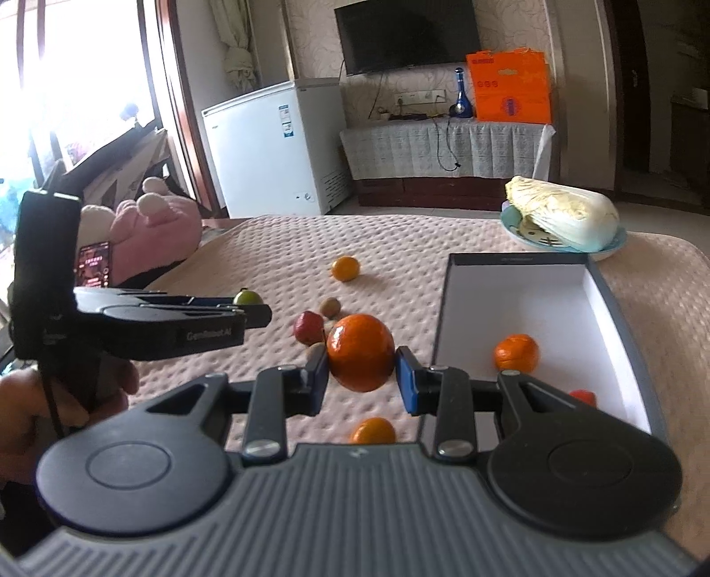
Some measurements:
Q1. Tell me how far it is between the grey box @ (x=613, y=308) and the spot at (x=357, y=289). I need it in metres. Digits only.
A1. 0.30

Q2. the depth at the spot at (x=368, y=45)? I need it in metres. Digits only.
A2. 1.79

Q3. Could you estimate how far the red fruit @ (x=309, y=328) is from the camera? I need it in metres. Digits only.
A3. 0.33

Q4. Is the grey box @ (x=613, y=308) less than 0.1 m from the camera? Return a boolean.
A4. False

